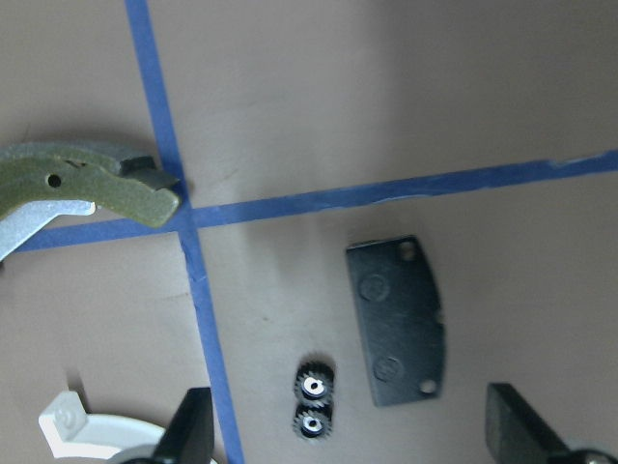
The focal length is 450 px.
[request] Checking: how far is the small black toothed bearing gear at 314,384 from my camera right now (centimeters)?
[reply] 23.8
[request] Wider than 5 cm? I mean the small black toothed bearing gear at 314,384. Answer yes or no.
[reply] no
